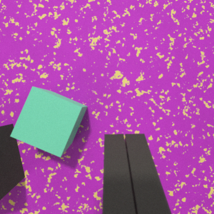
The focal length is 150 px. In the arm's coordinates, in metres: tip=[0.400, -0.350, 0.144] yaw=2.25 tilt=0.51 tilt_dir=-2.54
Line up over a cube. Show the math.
Cube: at (49, 121)
Where the gripper would land: (116, 129)
Offset right in the image: about -0.056 m
Offset up in the image: about 0.016 m
Image right, in the arm's axes = (cos(yaw), sin(yaw)) = (cos(2.25), sin(2.25)) = (-0.628, 0.778)
Image up, in the arm's axes = (-sin(yaw), cos(yaw)) = (-0.778, -0.628)
Move = offset right * image right + offset up * image up = -0.056 * (-0.628, 0.778) + 0.016 * (-0.778, -0.628) = (0.023, -0.054) m
Target = tip + move = (0.400, -0.350) + (0.023, -0.054) = (0.423, -0.404) m
Distance to move = sqrt(0.023^2 + (-0.054)^2) = 0.059 m
Lined up before moving (within 0.02 m)? 0.059 >= 0.02, so no
